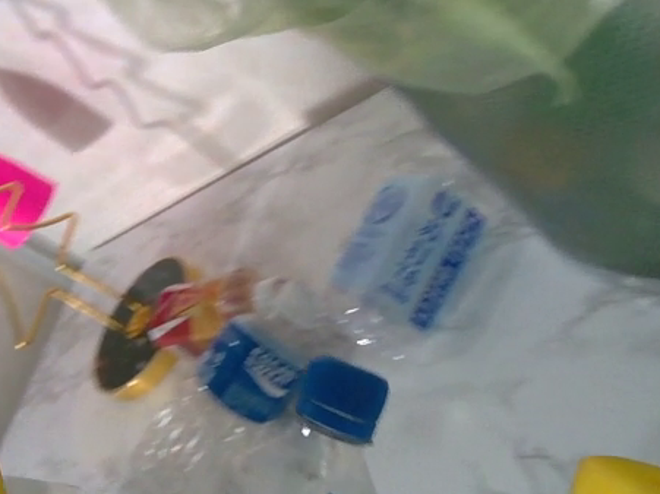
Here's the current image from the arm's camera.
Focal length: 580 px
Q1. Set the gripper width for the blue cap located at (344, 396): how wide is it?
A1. 0.028m

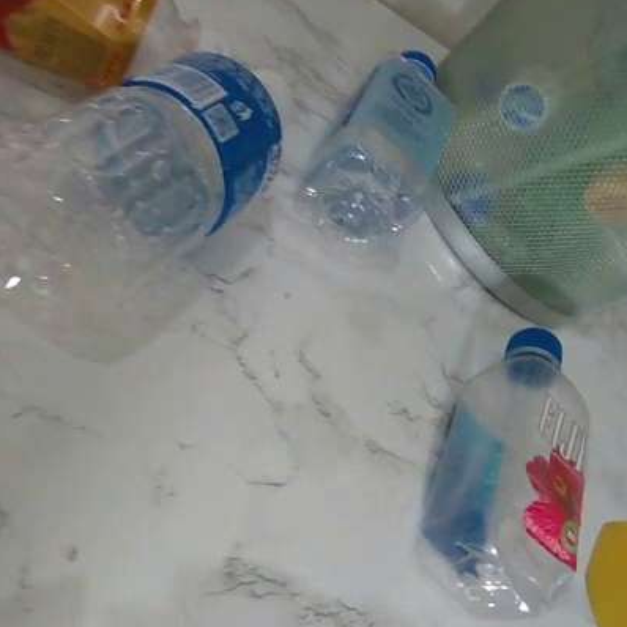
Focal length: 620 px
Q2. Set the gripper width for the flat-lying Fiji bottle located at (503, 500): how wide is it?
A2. 0.064m

